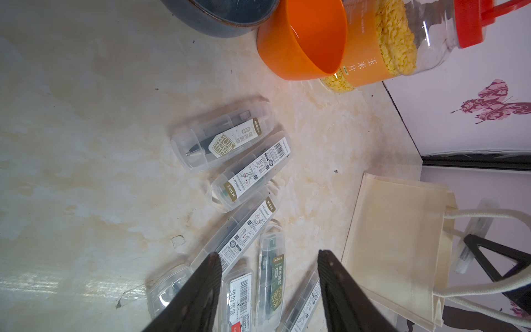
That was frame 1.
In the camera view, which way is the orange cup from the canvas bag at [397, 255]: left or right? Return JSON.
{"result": "left"}

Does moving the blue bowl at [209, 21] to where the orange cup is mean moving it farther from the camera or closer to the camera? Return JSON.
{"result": "farther"}

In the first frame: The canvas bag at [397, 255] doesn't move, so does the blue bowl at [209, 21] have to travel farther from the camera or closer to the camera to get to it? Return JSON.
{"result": "farther"}

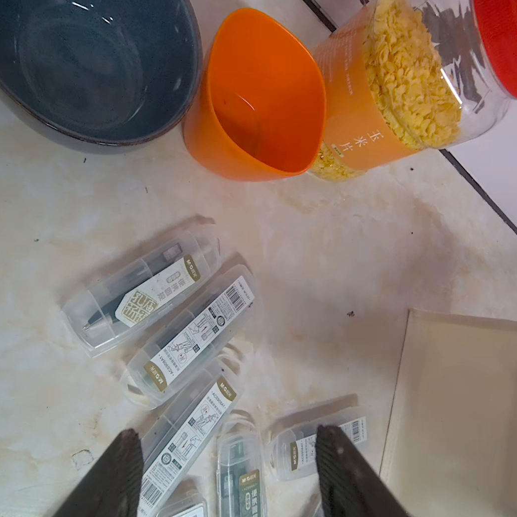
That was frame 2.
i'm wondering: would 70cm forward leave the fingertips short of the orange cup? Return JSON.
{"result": false}

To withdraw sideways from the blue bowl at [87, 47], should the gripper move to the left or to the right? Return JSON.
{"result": "right"}

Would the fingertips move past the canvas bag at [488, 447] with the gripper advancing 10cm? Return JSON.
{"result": false}

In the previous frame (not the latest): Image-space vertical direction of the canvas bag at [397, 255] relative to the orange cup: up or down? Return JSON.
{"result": "down"}

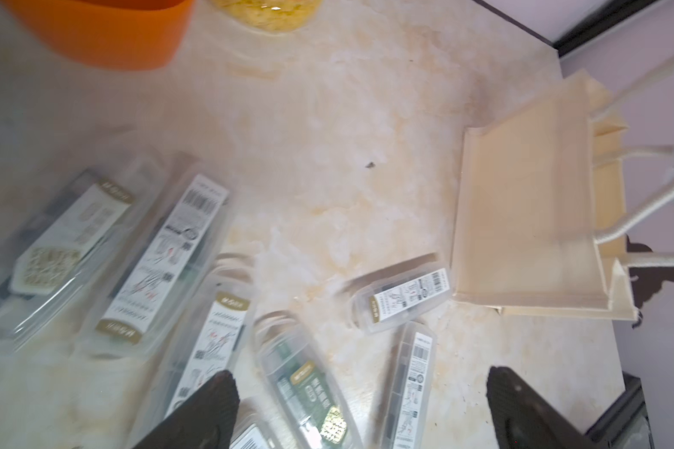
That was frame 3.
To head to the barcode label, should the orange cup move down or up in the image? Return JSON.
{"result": "down"}

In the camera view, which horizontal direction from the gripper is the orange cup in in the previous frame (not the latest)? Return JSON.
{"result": "right"}

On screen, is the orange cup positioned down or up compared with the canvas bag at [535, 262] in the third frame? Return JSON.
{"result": "up"}

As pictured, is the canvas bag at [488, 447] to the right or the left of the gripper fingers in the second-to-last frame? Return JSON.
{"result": "right"}

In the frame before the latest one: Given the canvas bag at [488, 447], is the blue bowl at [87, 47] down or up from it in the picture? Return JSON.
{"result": "up"}

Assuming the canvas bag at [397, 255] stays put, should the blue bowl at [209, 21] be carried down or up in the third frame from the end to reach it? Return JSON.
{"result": "down"}

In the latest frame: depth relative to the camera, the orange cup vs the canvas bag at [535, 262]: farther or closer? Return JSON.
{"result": "closer"}

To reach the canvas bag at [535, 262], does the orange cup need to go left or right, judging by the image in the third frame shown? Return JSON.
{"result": "right"}

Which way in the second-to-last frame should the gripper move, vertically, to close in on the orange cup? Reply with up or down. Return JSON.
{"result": "up"}

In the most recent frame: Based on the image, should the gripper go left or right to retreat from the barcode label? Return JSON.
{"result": "right"}

